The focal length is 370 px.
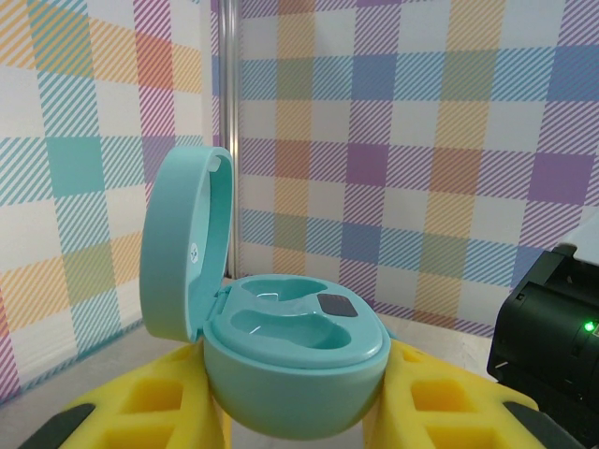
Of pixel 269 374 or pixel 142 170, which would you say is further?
pixel 142 170

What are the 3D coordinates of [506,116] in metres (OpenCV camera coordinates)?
(0.388, -0.199, 0.664)

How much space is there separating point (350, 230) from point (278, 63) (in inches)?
16.10

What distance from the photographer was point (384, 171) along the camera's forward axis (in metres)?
0.777

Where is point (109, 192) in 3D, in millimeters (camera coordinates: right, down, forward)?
(-315, -57, 625)

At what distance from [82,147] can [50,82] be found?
0.099 m

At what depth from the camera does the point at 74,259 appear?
57.9cm

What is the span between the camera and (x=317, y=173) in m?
0.839

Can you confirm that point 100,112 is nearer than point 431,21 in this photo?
Yes

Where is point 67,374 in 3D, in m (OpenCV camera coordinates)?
(-0.339, 0.223, 0.545)

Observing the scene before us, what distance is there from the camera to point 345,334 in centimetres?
7.5

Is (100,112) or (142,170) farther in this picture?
(142,170)

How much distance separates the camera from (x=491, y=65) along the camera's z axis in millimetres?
657

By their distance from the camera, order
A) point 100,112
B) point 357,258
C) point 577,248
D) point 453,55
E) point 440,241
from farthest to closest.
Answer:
point 357,258 > point 440,241 > point 453,55 > point 100,112 > point 577,248

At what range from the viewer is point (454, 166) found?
71.8 centimetres

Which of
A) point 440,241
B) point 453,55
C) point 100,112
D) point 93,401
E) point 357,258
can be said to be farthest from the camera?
point 357,258

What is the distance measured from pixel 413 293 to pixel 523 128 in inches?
15.25

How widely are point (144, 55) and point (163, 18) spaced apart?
8.9 centimetres

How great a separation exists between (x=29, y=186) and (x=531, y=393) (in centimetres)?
60.2

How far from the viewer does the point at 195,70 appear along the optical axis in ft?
2.545

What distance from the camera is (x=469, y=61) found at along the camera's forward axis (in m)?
0.669

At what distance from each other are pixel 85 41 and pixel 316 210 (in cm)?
53.9

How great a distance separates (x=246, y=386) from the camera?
6.7cm
